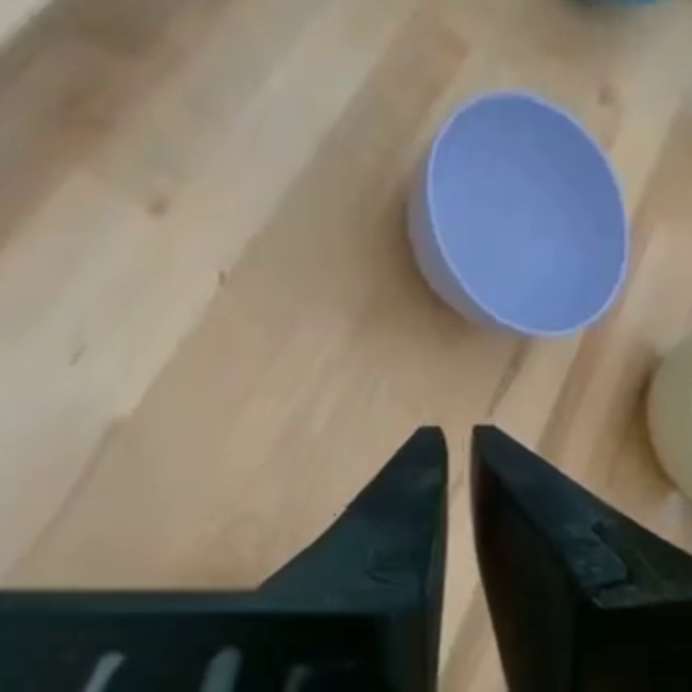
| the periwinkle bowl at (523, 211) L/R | right |
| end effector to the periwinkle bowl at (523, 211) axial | 34.9 centimetres |
